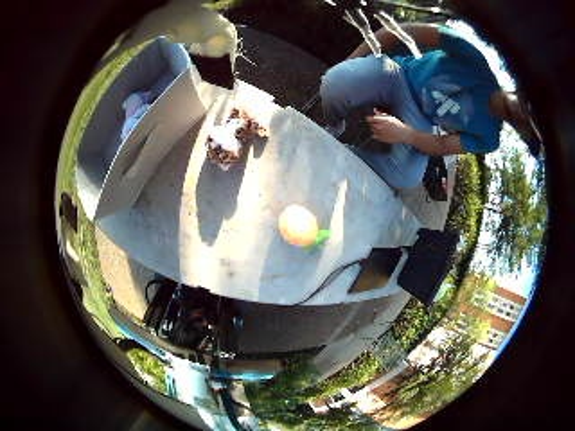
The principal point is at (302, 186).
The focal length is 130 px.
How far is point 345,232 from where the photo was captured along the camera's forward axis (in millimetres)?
454

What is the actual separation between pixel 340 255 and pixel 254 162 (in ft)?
1.382

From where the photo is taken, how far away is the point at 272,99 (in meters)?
0.309

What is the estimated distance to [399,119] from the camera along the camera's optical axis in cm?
45.4

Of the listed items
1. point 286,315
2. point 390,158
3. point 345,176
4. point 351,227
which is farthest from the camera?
point 286,315

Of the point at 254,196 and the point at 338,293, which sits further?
the point at 338,293

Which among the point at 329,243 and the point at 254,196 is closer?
the point at 254,196

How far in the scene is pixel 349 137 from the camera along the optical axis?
1.015 metres

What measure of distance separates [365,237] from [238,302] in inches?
26.12

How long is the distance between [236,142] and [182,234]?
0.265m

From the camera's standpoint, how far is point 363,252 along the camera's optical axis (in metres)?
0.511

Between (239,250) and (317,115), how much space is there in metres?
0.983

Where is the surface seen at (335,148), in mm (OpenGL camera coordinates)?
(108, 154, -398)

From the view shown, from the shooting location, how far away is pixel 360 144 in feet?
3.147

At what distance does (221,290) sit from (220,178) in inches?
13.12

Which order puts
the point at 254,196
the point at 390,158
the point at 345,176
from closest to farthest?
the point at 254,196 < the point at 345,176 < the point at 390,158

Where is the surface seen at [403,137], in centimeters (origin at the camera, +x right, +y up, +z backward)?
(33.9, 19.9, -35.2)

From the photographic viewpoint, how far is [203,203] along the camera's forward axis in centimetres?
28.0

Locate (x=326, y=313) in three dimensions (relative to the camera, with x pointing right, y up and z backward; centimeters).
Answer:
(29.9, -133.4, -124.8)

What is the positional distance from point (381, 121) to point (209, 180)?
52.1cm

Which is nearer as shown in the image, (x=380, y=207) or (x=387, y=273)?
(x=380, y=207)

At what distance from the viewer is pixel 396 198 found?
1.839 feet

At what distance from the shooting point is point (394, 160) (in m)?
0.489
